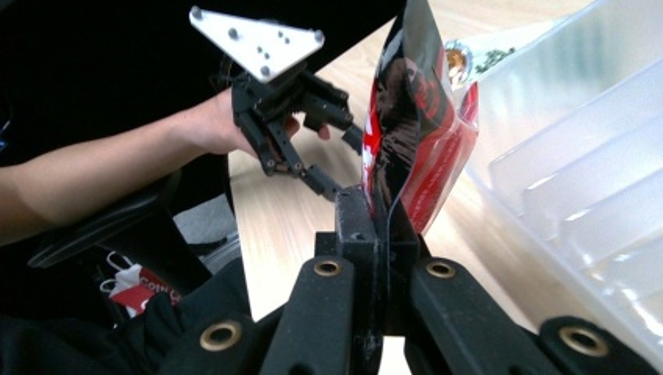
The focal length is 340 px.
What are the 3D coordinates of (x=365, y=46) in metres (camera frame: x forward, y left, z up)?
(0.523, -0.052, 0.218)

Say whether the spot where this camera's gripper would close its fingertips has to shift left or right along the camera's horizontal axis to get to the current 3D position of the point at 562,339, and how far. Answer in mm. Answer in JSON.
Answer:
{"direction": "right", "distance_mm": 27}

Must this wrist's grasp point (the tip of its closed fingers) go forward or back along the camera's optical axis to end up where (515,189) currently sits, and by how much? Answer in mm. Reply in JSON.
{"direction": "forward", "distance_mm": 86}

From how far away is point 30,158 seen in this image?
3.534ft

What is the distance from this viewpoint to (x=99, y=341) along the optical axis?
359 mm

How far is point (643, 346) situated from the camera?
140 millimetres

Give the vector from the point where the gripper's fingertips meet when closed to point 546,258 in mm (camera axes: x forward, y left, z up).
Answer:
(77, -112, -33)

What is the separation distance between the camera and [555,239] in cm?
17.1

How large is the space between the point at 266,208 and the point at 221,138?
0.09 m

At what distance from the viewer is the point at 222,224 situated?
1.47 m

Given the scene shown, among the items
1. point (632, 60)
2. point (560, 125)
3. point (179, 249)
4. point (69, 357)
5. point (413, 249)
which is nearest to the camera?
point (413, 249)

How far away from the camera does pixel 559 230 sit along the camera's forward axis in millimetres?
173

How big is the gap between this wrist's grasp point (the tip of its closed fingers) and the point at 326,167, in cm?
26.9

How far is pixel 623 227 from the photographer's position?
164 millimetres

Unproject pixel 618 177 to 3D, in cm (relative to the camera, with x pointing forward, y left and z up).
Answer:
(17.3, -14.7, 0.5)

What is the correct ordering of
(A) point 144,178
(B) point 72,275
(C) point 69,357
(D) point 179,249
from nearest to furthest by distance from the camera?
(C) point 69,357 → (A) point 144,178 → (D) point 179,249 → (B) point 72,275

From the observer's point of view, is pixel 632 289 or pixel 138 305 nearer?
pixel 632 289

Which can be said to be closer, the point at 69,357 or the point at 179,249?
the point at 69,357

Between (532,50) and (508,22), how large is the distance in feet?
0.74

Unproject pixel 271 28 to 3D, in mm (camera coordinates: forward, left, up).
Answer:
(247, 44, 116)

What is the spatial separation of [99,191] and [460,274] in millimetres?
443

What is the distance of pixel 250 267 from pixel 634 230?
289 millimetres

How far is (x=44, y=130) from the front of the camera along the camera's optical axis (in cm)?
107.7

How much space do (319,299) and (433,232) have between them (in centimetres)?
21.8

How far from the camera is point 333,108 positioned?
30.6 centimetres

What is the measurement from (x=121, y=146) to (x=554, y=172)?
40.4 cm

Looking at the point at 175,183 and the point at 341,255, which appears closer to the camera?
the point at 341,255
